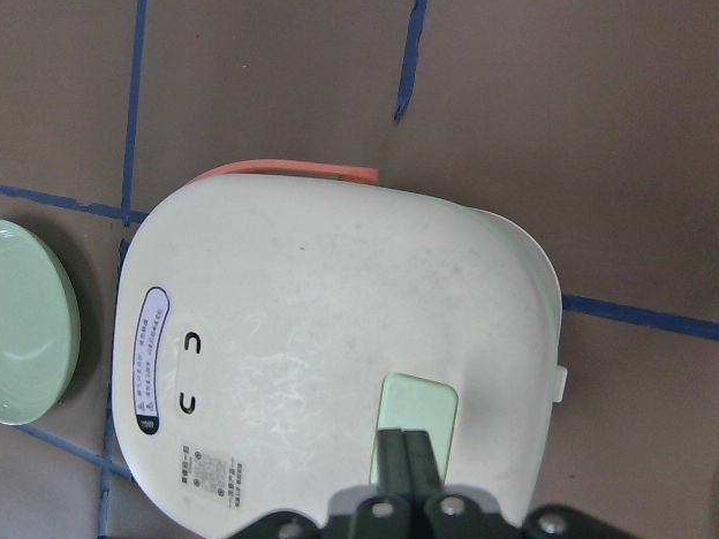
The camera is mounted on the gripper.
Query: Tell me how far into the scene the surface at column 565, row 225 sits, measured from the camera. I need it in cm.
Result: 32.6 centimeters
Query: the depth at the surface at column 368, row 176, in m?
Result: 0.229 meters
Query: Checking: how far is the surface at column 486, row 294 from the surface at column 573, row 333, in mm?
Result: 184 millimeters
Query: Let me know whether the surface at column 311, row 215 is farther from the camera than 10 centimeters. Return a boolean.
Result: True
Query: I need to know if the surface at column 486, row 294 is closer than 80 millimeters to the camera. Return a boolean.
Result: False
